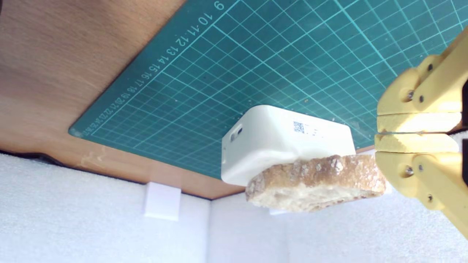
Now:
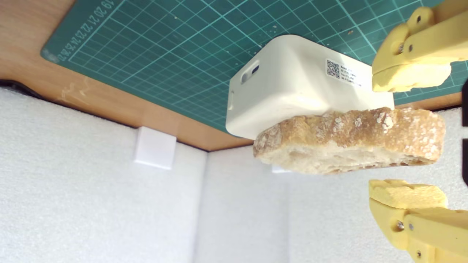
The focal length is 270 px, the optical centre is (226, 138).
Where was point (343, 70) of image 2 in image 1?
[307, 127]
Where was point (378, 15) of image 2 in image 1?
[323, 88]
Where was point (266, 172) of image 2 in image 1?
[265, 214]
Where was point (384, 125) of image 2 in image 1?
[336, 168]
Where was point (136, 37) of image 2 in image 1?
[147, 115]
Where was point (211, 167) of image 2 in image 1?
[214, 214]
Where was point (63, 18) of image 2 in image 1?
[90, 106]
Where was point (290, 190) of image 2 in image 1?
[288, 229]
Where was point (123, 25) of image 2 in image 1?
[137, 108]
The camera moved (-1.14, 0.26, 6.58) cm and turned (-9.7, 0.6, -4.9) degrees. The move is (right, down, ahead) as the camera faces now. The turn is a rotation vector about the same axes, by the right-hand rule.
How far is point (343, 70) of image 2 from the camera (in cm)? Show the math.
In image 1: (307, 127)
Lens distortion: small
Without the rotation = (307, 127) rotated by (9.7, -0.6, 4.9) degrees = (308, 88)
Parallax in x = 308 - 343 = -35 px
Pixels from centre = 308 - 226 = 82 px
Depth = (focal length × move right - pixels from centre × move ahead) / parallax = (270 × (-1.14) - 82 × 6.58) / (-35) = (-307.8 - 539.56) / (-35) = -847.36 / (-35) = 24.2 cm
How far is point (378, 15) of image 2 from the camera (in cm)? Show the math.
In image 1: (323, 88)
Lens distortion: small
Without the rotation = (323, 88) rotated by (9.7, -0.6, 4.9) degrees = (330, 48)
Parallax in x = 330 - 378 = -48 px
Pixels from centre = 330 - 226 = 104 px
Depth = (focal length × move right - pixels from centre × move ahead) / parallax = (270 × (-1.14) - 104 × 6.58) / (-48) = (-307.8 - 684.32) / (-48) = -992.12 / (-48) = 20.7 cm
